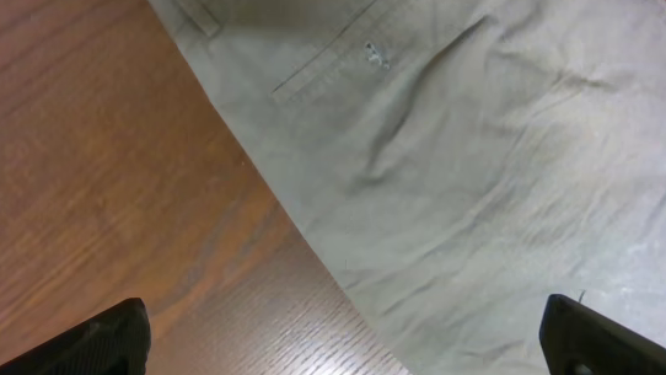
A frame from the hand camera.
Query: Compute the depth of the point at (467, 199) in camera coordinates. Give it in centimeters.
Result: 25.4 cm
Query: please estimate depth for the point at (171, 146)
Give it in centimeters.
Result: 28.7 cm
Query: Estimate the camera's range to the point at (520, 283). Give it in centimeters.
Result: 26.5 cm
